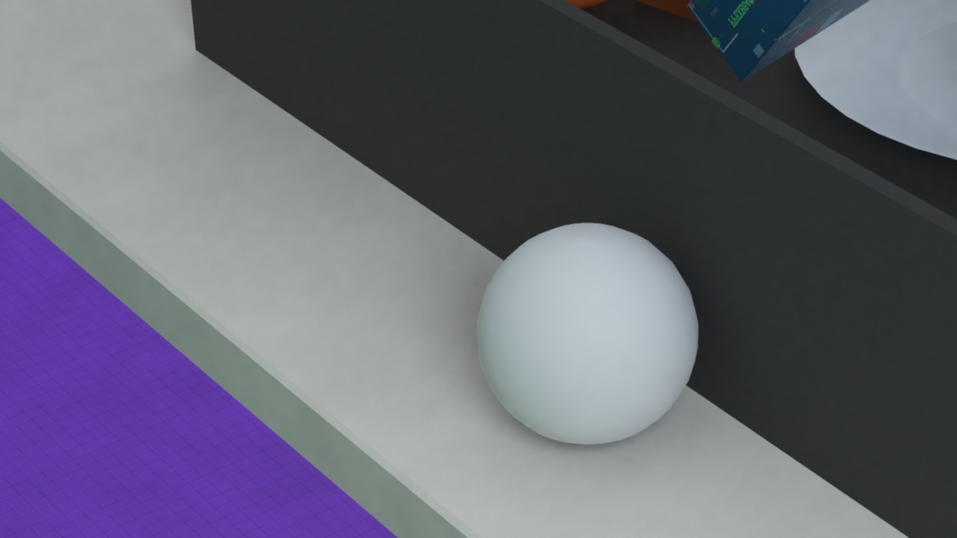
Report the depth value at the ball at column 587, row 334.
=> approximately 87.1 cm
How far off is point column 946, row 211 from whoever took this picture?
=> approximately 103.4 cm
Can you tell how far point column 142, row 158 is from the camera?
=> approximately 109.3 cm
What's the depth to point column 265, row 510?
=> approximately 193.1 cm
